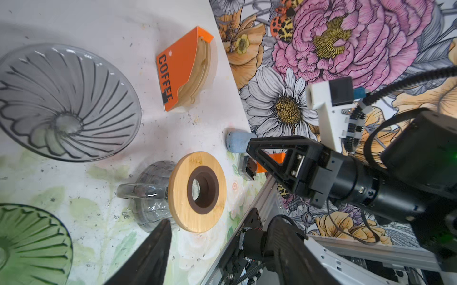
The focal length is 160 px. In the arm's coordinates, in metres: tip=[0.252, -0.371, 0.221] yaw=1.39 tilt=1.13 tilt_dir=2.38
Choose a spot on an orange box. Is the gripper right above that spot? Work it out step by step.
Orange box: pixel (175, 60)
Spot straight below the gripper: (104, 218)
Error right in the picture ≈ 0.036 m
Error up in the picture ≈ 0.252 m
Picture right, in the arm's axes = (cos(yaw), sin(yaw)) = (cos(1.39), sin(1.39)) = (0.180, 0.984)
Picture up, in the arm's axes = (-sin(yaw), cos(yaw)) = (-0.984, 0.180)
Move = error right * picture right + error up * picture up = 0.036 * (0.180, 0.984) + 0.252 * (-0.984, 0.180) = (-0.241, 0.081) m
Target = tip + move = (0.252, -0.371) + (-0.241, 0.081) = (0.011, -0.290) m
Distance to move = sqrt((-0.241)^2 + 0.081^2) = 0.254 m
Lined up (within 0.02 m)? 0.254 >= 0.02, so no
